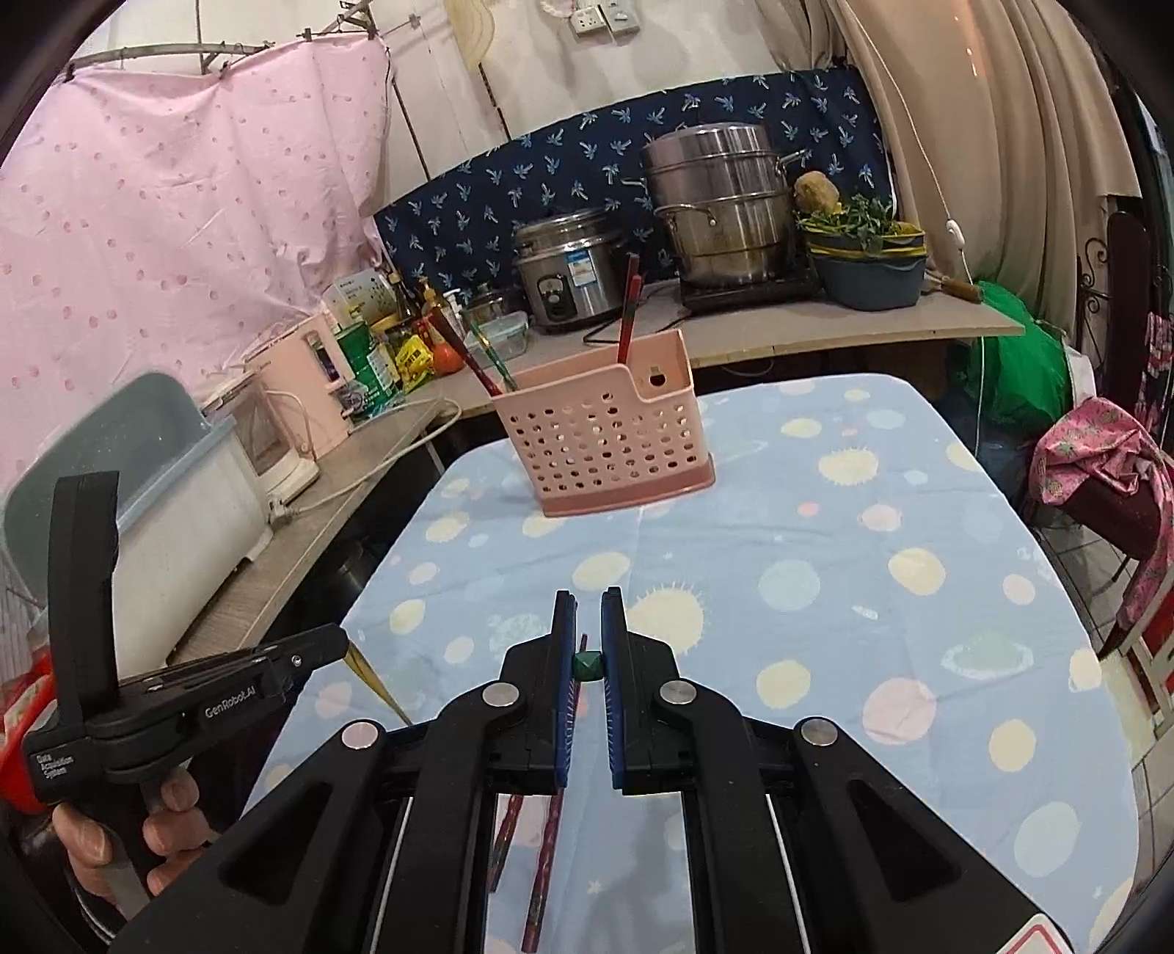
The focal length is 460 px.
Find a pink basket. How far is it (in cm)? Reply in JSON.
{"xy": [605, 435], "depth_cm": 41.7}
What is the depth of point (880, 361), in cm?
66.7
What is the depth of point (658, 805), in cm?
21.3
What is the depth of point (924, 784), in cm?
15.7
